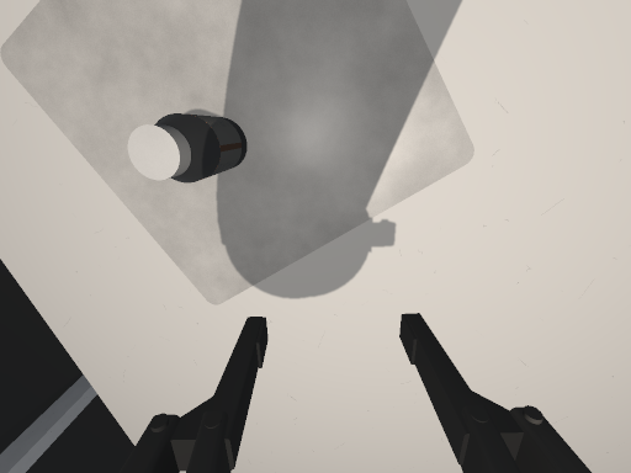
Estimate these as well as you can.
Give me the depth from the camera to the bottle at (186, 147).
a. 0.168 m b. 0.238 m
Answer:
a
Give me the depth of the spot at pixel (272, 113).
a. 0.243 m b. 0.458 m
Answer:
a
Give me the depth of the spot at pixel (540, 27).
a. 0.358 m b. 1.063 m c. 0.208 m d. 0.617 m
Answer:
c
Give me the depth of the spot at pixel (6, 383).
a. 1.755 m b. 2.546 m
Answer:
a
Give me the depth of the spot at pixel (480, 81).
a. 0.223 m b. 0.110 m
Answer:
a
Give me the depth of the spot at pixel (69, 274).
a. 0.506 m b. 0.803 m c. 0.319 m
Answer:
c
